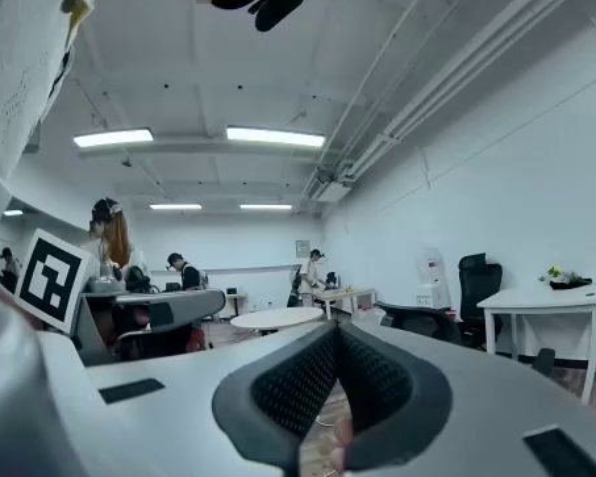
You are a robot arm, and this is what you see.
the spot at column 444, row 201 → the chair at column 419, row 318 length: 225.9 cm
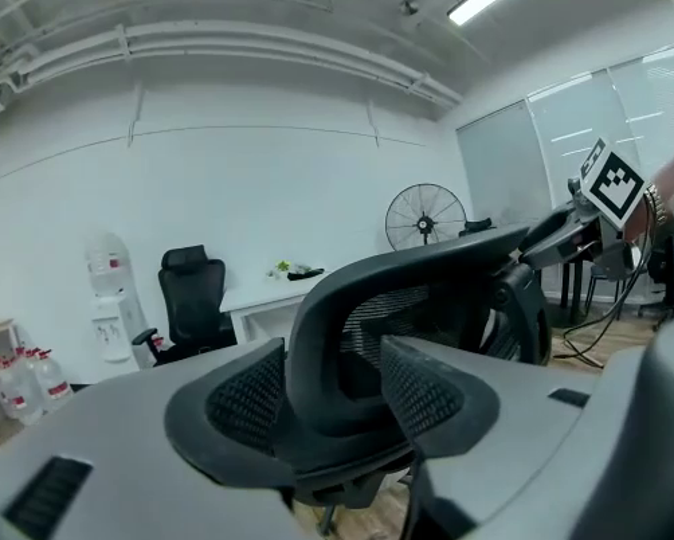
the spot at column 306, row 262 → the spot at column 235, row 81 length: 211.7 cm
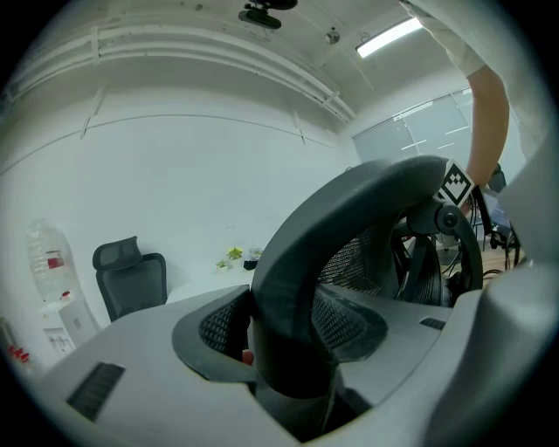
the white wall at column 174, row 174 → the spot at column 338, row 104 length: 301.4 cm
